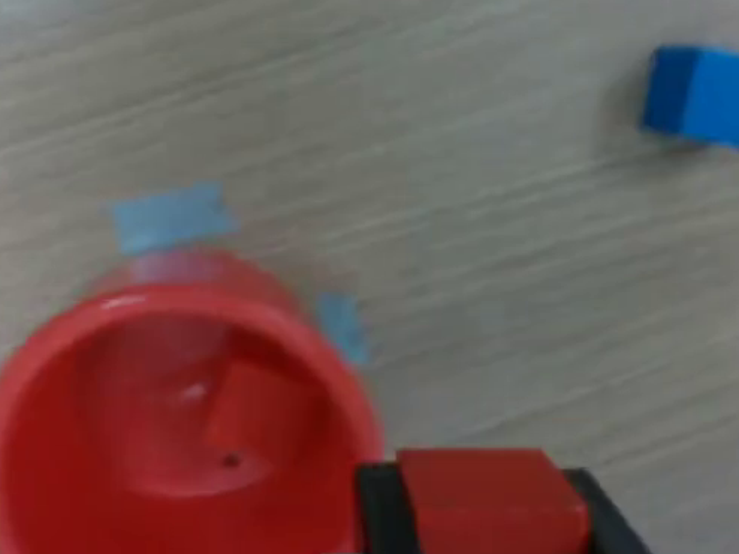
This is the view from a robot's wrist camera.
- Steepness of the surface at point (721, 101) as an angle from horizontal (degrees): 1
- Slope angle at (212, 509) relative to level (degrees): 84
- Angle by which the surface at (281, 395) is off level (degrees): 3
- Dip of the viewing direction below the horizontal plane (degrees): 72
